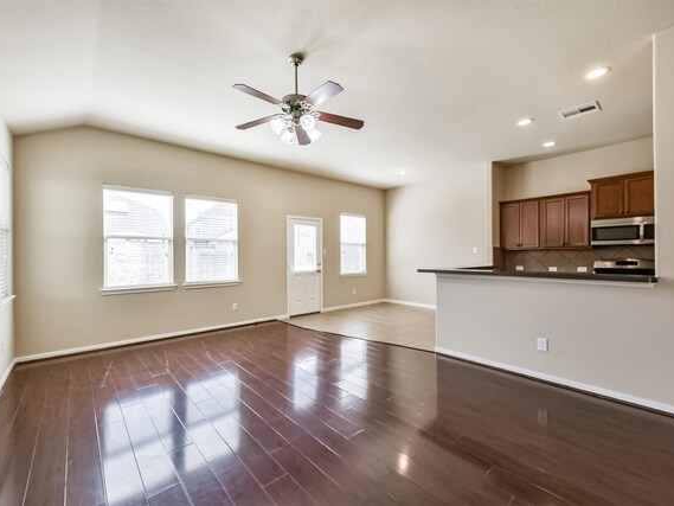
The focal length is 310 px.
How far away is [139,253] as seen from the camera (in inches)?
172

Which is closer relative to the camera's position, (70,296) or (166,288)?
(70,296)

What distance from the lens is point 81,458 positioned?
6.31ft

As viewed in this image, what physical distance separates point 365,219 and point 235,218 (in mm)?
3441

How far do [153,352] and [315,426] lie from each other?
280cm

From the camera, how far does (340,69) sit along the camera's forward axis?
2.81 meters

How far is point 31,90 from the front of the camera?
9.30 feet

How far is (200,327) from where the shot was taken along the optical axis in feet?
16.1

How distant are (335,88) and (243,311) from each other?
424 centimetres

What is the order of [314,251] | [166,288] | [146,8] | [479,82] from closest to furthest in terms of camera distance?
[146,8], [479,82], [166,288], [314,251]

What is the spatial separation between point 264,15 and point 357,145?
2772 mm

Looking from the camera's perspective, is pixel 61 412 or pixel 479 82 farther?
pixel 479 82

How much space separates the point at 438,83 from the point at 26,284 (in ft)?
17.0

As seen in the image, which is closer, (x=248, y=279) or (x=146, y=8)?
(x=146, y=8)

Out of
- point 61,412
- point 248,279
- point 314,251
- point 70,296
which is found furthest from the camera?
point 314,251

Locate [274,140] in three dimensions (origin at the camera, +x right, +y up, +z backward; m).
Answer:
(-0.93, 1.66, -4.51)

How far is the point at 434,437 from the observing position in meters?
2.15

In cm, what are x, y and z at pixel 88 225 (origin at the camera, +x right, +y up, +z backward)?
(-327, 36, -396)

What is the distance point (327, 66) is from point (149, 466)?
3.29 m

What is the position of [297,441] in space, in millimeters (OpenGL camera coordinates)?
(-273, -1291, -2109)

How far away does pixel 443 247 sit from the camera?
6918mm

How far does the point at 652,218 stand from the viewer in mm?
4278

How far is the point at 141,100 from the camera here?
3303 mm
